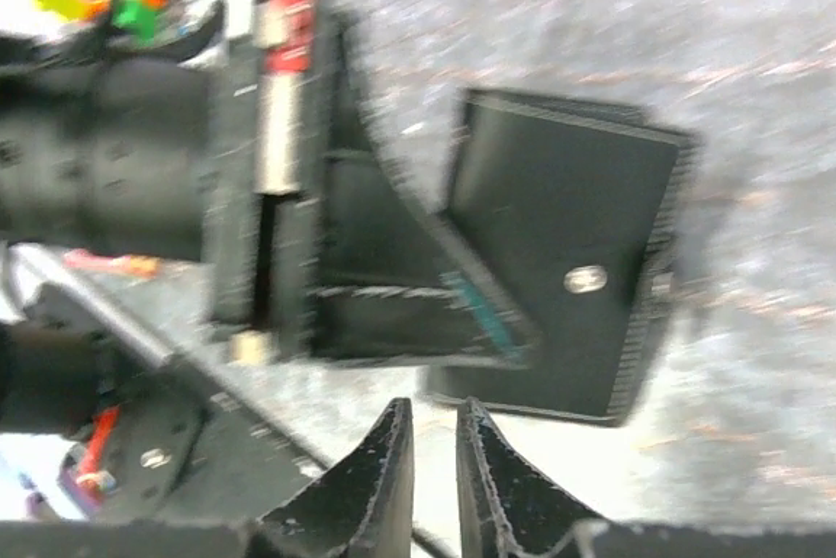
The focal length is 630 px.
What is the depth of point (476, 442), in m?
0.111
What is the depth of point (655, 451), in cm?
22.4
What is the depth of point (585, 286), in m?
0.209
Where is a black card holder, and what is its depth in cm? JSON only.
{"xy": [569, 173], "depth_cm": 19.4}
